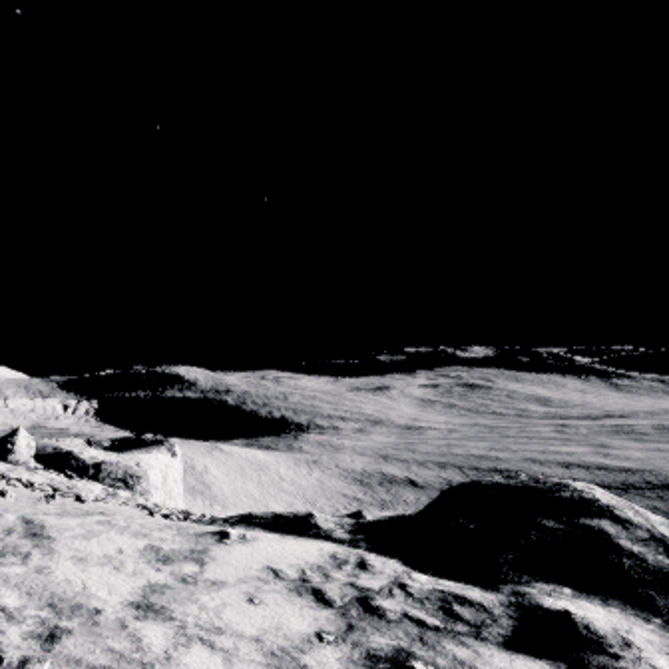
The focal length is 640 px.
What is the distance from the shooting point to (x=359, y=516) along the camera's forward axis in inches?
622

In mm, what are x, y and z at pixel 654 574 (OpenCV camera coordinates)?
(4851, 3851, 10529)

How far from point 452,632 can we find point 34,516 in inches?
267

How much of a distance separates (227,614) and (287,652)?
37.8 inches

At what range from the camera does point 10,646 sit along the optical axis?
5310mm

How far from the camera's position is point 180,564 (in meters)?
8.73

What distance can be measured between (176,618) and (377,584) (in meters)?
3.24

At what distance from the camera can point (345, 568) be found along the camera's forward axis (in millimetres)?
9609

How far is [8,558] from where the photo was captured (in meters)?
7.67

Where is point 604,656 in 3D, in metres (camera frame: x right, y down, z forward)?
(3.17, 3.94, 7.89)

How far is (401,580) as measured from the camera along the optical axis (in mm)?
9276

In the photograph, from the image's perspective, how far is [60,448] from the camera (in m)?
46.4

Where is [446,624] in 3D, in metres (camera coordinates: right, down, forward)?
(1.41, 3.80, 8.18)

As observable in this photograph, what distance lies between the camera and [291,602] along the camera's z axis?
8007 millimetres

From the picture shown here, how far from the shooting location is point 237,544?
10050 mm

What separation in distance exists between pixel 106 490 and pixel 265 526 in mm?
20175
